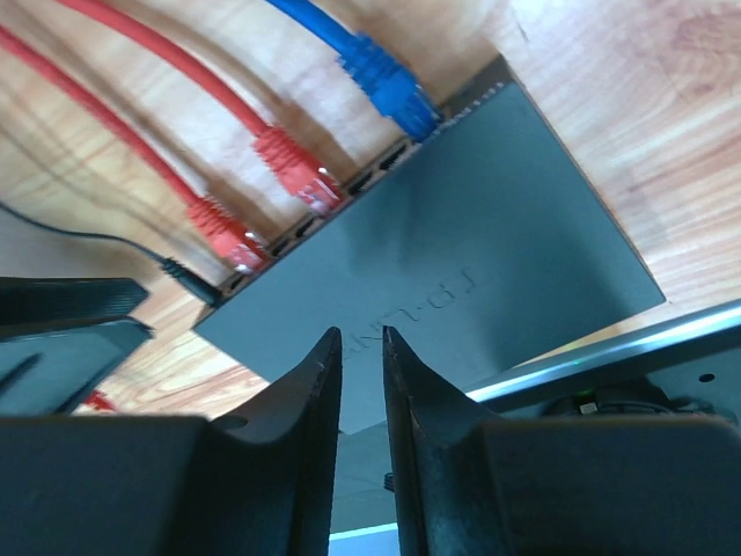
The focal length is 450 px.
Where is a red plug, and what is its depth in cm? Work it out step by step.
Position in the image: (302, 174)
Endpoints: (265, 132), (331, 209)
Size in pixels = sqrt((331 - 265)^2 + (209 - 132)^2) = 101 px
Actual size ≈ 3.3 cm
Depth = focal length * actual size / size in pixels = 450 * 3.3 / 101 = 14.7 cm
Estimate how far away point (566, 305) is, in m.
0.159
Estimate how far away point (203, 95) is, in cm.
15.0
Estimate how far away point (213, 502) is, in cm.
3.5
